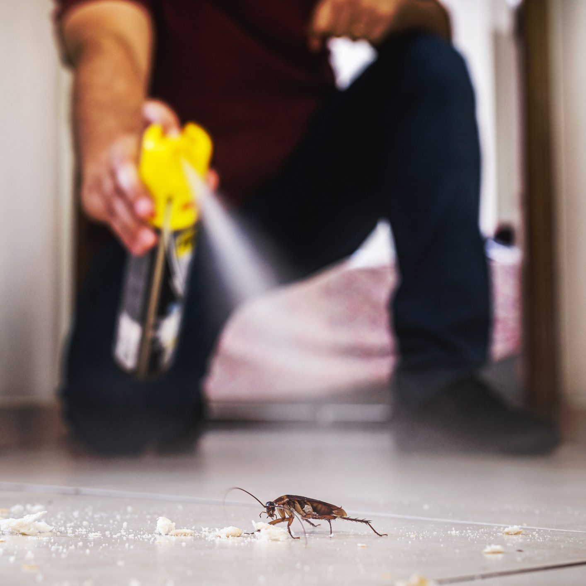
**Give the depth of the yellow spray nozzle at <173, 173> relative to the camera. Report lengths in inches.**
45.5 in

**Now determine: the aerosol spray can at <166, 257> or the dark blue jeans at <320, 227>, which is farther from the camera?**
the dark blue jeans

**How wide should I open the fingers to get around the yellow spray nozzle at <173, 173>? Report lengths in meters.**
0.065 m

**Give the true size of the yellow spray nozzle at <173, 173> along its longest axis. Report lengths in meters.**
0.103 m

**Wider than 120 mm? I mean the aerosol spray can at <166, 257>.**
no

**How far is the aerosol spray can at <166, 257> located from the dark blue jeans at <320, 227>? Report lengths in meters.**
0.346 m

